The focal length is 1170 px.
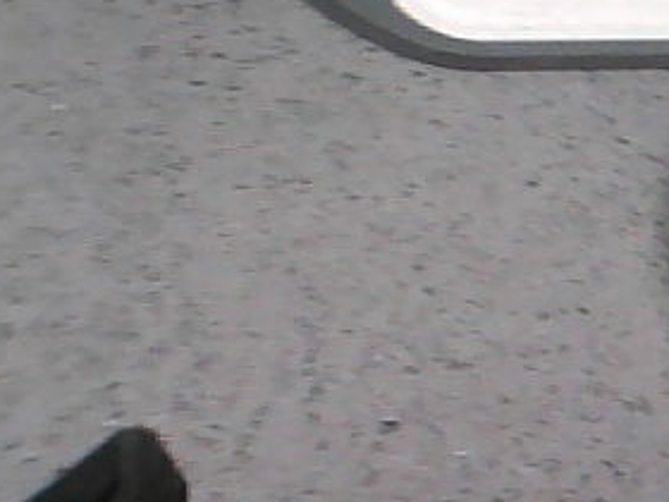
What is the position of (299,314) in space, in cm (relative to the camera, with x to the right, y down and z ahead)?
(-0.8, 1.6, 28.9)

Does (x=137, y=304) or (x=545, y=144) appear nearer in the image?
(x=137, y=304)

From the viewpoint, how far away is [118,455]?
10.8 cm

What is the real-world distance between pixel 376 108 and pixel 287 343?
7.6 centimetres

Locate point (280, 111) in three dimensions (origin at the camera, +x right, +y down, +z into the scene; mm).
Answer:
(-14, -38, 319)

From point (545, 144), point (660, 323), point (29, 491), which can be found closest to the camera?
point (29, 491)

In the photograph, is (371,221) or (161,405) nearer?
(161,405)

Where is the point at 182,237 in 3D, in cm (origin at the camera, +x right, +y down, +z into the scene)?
(-3.7, -0.3, 29.5)

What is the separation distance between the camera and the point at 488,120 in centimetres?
32.8

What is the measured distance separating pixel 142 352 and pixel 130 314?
0.40 inches

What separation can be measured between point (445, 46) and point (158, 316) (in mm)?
114

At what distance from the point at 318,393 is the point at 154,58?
0.340 ft

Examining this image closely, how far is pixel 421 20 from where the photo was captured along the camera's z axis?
0.334 meters

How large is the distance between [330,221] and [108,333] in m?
0.063

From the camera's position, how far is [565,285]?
0.305m

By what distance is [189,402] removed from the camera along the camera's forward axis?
10.79 inches

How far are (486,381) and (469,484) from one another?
0.027 m

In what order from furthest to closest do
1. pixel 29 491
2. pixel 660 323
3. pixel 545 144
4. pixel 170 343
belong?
1. pixel 545 144
2. pixel 660 323
3. pixel 170 343
4. pixel 29 491

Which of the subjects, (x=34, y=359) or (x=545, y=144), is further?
(x=545, y=144)

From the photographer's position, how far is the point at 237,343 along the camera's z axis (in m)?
0.283

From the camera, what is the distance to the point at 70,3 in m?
0.325

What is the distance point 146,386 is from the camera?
27.4cm

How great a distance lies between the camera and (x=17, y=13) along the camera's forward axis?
0.320 metres
